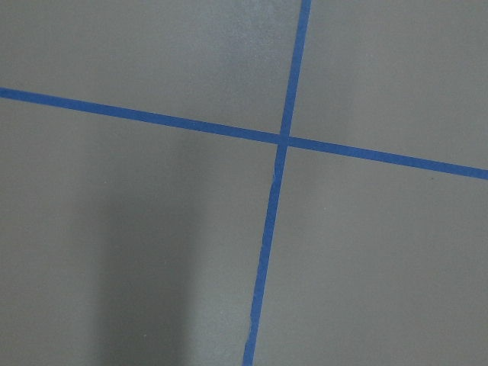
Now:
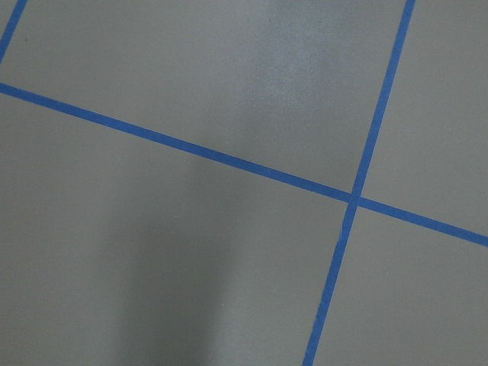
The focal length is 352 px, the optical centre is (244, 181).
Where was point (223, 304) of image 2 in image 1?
[166, 262]
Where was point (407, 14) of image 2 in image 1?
out of view
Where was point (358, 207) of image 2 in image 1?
[288, 147]
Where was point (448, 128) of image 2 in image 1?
[371, 55]
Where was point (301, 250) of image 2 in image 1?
[237, 198]
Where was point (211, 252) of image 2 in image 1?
[146, 212]
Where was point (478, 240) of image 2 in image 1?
[412, 163]
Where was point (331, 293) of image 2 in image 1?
[272, 235]
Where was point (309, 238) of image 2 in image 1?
[243, 185]
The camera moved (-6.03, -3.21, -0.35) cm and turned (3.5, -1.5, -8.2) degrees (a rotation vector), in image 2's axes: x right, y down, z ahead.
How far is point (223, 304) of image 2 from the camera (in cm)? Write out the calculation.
In image 1: (166, 262)
Lens distortion: small
Without the rotation = (166, 262) rotated by (-3.5, 1.5, 8.2) degrees = (162, 273)
Shift in x = 162 - 223 = -61 px
Pixels from centre = 162 - 244 = -82 px
Depth = (focal length × move right - pixels from centre × move ahead) / shift = (352 × (-6.03) - (-82) × (-0.35)) / (-61) = (-2122.56 - 28.7) / (-61) = -2151.26 / (-61) = 35.3 cm
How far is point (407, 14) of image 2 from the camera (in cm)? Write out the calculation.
In image 1: out of view, so can't triangulate
Depth ≈ 38.9 cm
